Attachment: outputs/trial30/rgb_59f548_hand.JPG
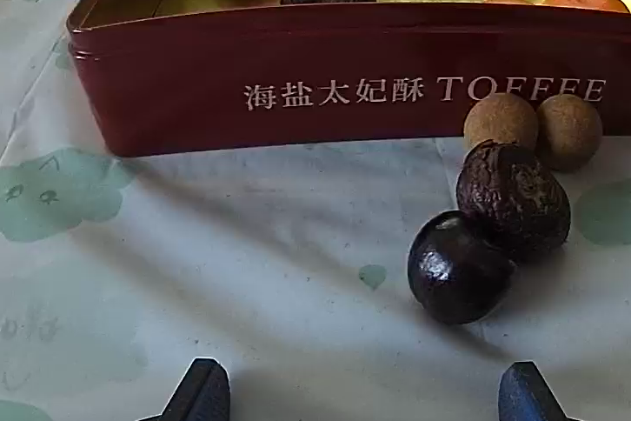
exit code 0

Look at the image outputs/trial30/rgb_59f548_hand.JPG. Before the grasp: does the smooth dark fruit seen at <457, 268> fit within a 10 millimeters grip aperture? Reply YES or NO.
NO.
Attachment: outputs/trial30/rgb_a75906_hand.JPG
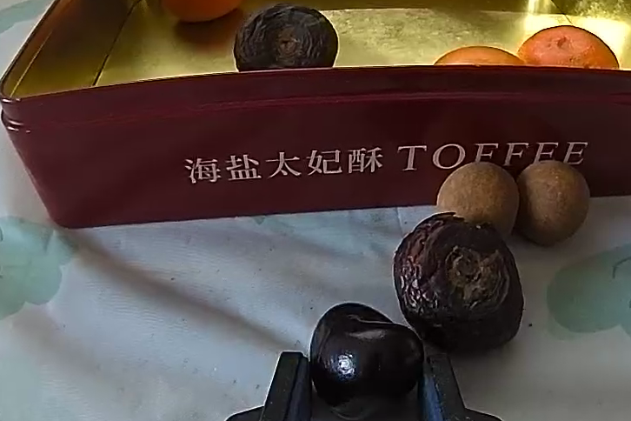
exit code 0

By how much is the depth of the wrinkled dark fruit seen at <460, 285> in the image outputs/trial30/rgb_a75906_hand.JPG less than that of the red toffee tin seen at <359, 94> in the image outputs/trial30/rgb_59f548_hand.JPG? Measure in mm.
41
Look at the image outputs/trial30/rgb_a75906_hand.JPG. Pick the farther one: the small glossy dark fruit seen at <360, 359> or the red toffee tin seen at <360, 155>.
red toffee tin
